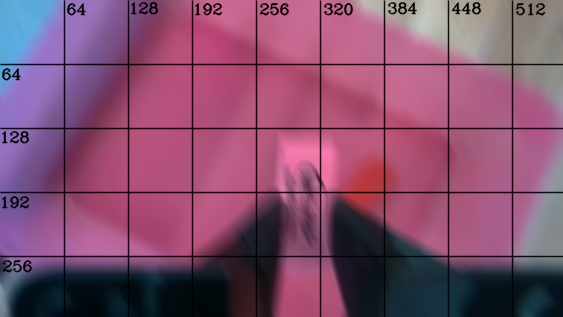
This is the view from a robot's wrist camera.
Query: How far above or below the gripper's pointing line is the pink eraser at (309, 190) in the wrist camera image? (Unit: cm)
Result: 1.1 cm up
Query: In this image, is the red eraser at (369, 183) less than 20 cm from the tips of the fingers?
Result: Yes
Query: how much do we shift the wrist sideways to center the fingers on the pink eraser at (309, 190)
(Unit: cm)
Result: 0.1 cm left
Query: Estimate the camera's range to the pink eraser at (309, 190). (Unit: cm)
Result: About 10.2 cm
